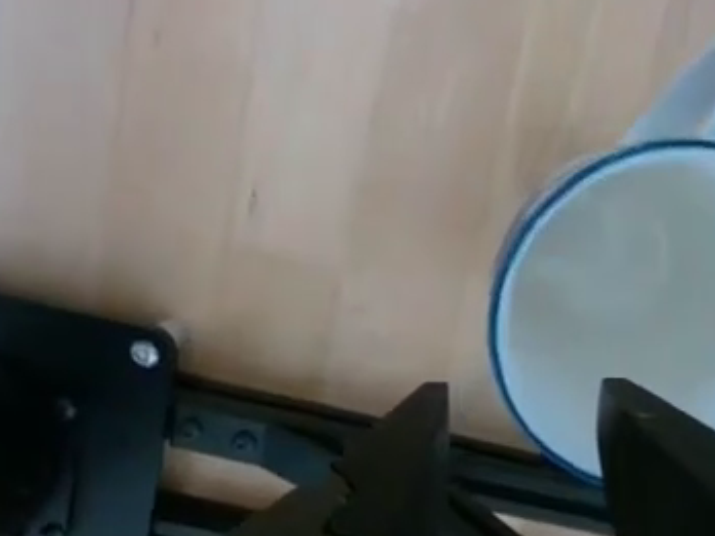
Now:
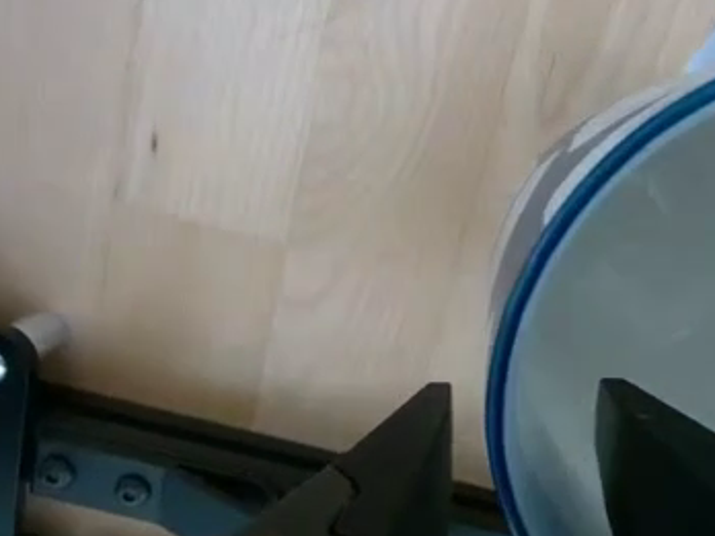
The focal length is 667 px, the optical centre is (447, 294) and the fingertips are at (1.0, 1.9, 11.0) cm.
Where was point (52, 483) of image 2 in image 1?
[187, 437]
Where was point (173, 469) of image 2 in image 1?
[272, 425]
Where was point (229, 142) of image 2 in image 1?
[305, 198]
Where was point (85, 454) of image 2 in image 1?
[210, 416]
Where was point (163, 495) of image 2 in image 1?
[265, 445]
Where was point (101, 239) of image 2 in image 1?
[217, 266]
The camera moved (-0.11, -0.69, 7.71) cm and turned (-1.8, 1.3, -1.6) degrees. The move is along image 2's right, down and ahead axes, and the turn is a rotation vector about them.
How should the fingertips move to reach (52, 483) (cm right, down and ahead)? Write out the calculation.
In image 1: (187, 437)
Lens distortion: small
Without the rotation = (187, 437) rotated by (1.8, -1.3, 1.6) degrees = (167, 409)
Shift in x = 167 - 52 = 115 px
Pixels from centre = 167 - 447 = -280 px
Depth = (focal length × move right - pixels from centre × move ahead) / shift = (667 × (-0.11) - (-280) × 7.71) / 115 = (-73.37 - (-2158.8)) / 115 = 2085.43 / 115 = 18.1 cm
Right of the camera = (x - centre x) × depth / focal length = (52 - 447) × 18.1 / 667 = -10.7 cm
Down from the camera = (y - centre y) × depth / focal length = (483 - 294) × 18.1 / 667 = 5.1 cm
Offset = (right, down, depth) - fingertips = (-10.7, 5.1, 18.1) - (1.0, 1.9, 11.0) = (-11.7, 3.2, 7.1) cm
If I closed now, would that point be between the fingertips? no
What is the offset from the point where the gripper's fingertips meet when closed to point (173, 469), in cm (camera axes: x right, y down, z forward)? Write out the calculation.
In image 1: (272, 425)
Lens distortion: small
Without the rotation = (272, 425) rotated by (1.8, -1.3, 1.6) degrees = (253, 399)
Shift in x = 253 - 173 = 80 px
Pixels from centre = 253 - 447 = -194 px
Depth = (focal length × move right - pixels from centre × move ahead) / shift = (667 × (-0.11) - (-194) × 7.71) / 80 = (-73.37 - (-1495.74)) / 80 = 1422.37 / 80 = 17.8 cm
Right of the camera = (x - centre x) × depth / focal length = (173 - 447) × 17.8 / 667 = -7.3 cm
Down from the camera = (y - centre y) × depth / focal length = (469 - 294) × 17.8 / 667 = 4.7 cm
Offset = (right, down, depth) - fingertips = (-7.3, 4.7, 17.8) - (1.0, 1.9, 11.0) = (-8.3, 2.8, 6.8) cm
If I closed now, would that point be between the fingertips? no
